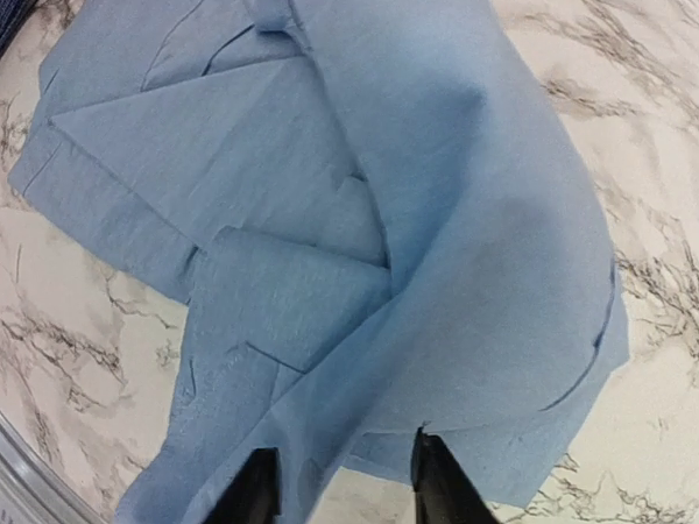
1. What is the depth value of the spot at pixel column 318, row 365?
A. 808 mm
B. 383 mm
C. 86 mm
D. 181 mm
D.
2. distance from camera to the spot at pixel column 593, row 113?
A. 102 mm
B. 145 mm
C. 291 mm
D. 205 mm
D.
3. the depth at the spot at pixel column 383, row 438?
A. 92 mm
B. 181 mm
B.
4. what depth is the spot at pixel column 184, row 146 at
A. 142 mm
B. 94 mm
C. 212 mm
D. 318 mm
C.
5. I'd like to know the distance between the spot at pixel column 318, row 365 and the spot at pixel column 593, row 113.
A. 217 mm
B. 444 mm
A.
6. How far off is the spot at pixel column 640, row 384 from whoever took this picture?
A. 288 mm
B. 191 mm
B.
7. Which is farther away in this picture, the spot at pixel column 34, row 78 or the spot at pixel column 430, row 108?
A. the spot at pixel column 34, row 78
B. the spot at pixel column 430, row 108
A.
8. Can you estimate how far the spot at pixel column 184, row 146 is from the spot at pixel column 383, row 438?
A. 192 mm
B. 94 mm
C. 393 mm
A.
